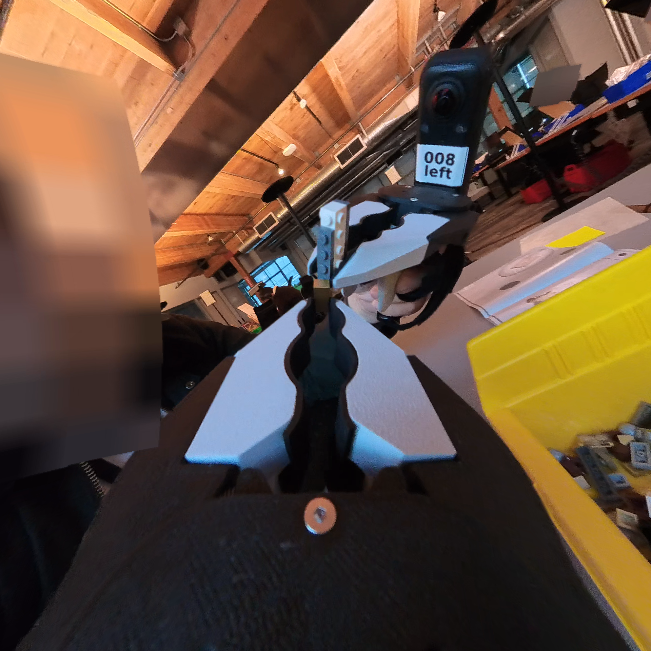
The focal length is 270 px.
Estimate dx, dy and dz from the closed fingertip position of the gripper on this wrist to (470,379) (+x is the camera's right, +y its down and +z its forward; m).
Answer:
(0.172, 0.077, 0.169)

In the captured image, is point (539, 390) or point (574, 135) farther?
point (574, 135)

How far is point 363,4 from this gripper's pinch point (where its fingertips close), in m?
3.74

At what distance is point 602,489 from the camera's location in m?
0.16

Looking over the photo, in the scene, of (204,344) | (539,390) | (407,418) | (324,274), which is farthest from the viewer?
(204,344)

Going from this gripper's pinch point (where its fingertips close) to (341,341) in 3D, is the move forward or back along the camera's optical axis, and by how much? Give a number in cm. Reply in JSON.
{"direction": "back", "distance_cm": 4.6}

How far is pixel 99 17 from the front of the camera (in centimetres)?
186.6

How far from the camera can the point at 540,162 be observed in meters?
2.55

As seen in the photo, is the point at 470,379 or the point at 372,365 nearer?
the point at 372,365

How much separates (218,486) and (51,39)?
11.737 ft

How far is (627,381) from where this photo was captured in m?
0.17

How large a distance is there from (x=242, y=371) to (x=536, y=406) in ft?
0.67

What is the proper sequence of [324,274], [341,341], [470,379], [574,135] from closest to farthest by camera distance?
1. [341,341]
2. [324,274]
3. [470,379]
4. [574,135]

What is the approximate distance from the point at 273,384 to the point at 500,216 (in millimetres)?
5366

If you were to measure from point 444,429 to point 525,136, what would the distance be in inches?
137.64

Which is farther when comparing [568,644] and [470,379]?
[470,379]

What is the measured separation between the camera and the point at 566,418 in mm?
186

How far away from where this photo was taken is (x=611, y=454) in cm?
17.0

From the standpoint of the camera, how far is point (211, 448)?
0.07 m

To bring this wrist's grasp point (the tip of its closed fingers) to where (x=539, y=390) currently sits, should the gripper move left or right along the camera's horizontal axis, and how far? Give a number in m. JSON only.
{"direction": "right", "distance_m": 0.147}

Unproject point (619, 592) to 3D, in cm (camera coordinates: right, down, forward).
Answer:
(10.3, 9.3, 9.5)

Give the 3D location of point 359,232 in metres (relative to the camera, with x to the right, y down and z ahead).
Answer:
(0.021, -0.058, 0.170)

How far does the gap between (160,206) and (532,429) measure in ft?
12.96

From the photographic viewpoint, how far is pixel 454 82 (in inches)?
6.93

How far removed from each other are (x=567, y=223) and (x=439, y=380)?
68.7 cm

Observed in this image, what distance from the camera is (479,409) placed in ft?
0.90

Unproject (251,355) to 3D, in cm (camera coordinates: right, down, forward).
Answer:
(-2.6, 1.0, 9.5)
